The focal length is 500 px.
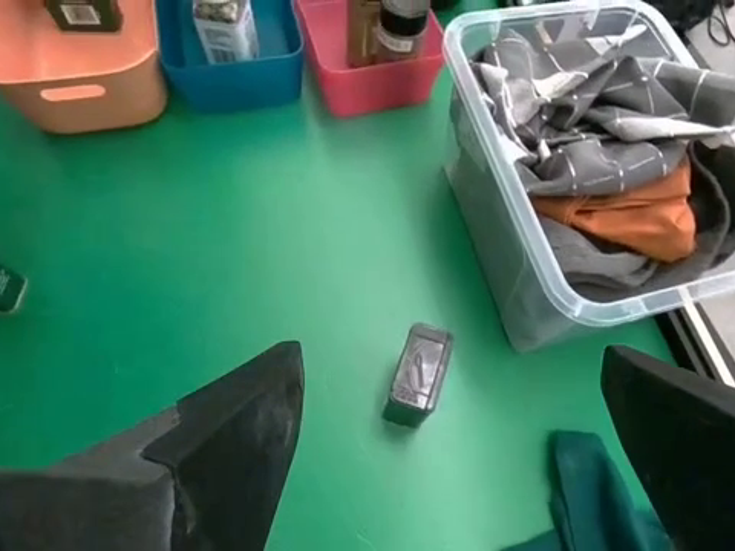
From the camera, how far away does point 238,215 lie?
1.535ft

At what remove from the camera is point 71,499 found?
4.3 centimetres

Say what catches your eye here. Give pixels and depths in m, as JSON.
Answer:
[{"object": "small dark tin", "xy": [418, 372], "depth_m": 0.325}]

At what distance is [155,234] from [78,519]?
0.45 metres

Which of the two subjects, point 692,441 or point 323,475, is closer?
point 692,441

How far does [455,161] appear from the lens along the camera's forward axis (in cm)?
45.2

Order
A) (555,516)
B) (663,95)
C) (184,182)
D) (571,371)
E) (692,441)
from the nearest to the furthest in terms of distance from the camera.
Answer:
(692,441), (663,95), (555,516), (571,371), (184,182)

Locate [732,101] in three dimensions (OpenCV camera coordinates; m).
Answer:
(0.247, -0.118, 0.314)

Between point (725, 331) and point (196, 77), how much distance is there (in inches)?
61.47

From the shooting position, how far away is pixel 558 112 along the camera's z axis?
1.161ft

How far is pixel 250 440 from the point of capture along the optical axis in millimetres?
77

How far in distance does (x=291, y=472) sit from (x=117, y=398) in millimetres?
146

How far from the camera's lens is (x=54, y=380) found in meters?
0.40

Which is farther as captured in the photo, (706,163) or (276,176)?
(276,176)

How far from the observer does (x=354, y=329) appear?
1.393ft

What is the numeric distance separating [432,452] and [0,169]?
18.08 inches

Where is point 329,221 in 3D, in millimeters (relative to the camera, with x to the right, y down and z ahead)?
(-34, -51, 469)

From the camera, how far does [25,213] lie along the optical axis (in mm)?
460
